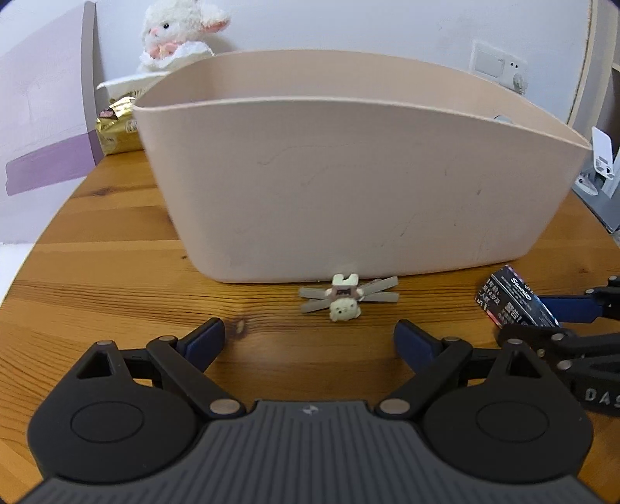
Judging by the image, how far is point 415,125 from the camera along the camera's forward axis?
3.75 inches

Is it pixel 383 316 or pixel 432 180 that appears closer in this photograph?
pixel 432 180

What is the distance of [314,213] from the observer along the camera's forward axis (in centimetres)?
12.8

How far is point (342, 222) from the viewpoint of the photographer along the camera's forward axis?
0.439 feet

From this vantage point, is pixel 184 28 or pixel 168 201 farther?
pixel 184 28

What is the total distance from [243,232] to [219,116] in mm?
61

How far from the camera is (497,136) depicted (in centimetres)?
9.9

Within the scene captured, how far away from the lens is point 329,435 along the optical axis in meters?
0.051

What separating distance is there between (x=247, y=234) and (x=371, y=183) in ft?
0.207

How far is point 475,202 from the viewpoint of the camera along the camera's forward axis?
0.130 meters

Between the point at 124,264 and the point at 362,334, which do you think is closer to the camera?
the point at 362,334

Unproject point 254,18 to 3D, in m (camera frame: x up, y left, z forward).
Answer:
(0.428, 0.103, 0.394)

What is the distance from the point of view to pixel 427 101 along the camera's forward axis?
0.272 m

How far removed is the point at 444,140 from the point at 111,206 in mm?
295

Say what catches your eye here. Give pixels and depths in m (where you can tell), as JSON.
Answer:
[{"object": "plush lamb", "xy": [178, 35], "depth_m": 0.319}, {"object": "lilac board", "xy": [43, 115]}, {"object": "gold packet", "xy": [115, 130], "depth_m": 0.303}, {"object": "large beige tub", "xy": [348, 174], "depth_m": 0.112}, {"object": "small bear clip", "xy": [345, 301], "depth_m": 0.162}]

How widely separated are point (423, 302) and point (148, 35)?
52.2 centimetres

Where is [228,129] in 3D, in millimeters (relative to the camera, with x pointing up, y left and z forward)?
(44, 29, 94)

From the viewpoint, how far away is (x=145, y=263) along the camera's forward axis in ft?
0.631
